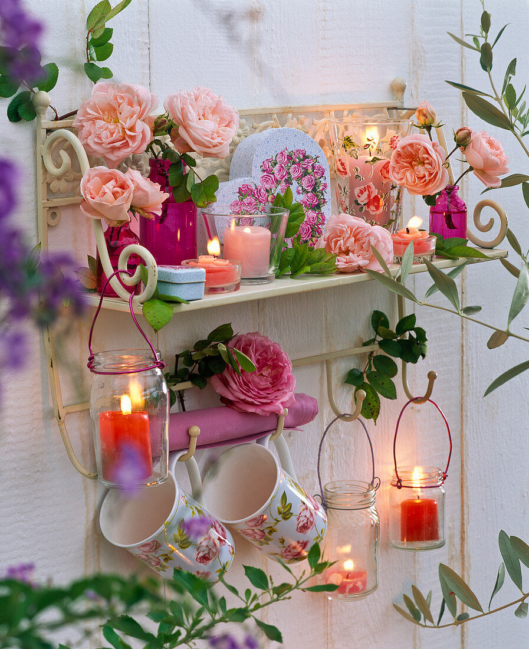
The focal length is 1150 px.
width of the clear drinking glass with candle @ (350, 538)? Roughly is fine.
About 6 cm across.

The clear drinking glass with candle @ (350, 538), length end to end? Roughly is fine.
Estimated 13 cm.

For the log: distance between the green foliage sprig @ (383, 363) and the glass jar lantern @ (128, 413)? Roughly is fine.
Approximately 38 cm.

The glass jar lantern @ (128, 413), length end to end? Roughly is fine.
Maybe 18 cm.

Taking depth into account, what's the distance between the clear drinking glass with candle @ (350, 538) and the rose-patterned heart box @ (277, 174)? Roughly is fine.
Approximately 40 cm.

